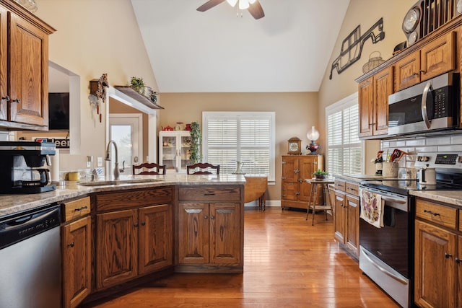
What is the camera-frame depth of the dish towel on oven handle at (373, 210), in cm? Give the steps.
Edges: (361, 188), (383, 227)
Real size across the view: about 39.5 cm
Size in pixels = sqrt((383 - 361)^2 + (227 - 188)^2) = 45 px
Focal length: about 270 px
Depth = focal length * real size / size in pixels = 270 * 39.5 / 45 = 237.0 cm
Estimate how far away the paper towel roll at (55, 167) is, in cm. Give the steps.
Edges: (56, 149), (56, 181)
Real size across the view: about 29.5 cm
Size in pixels = 181 - 149 = 32 px
Depth = focal length * real size / size in pixels = 270 * 29.5 / 32 = 248.9 cm
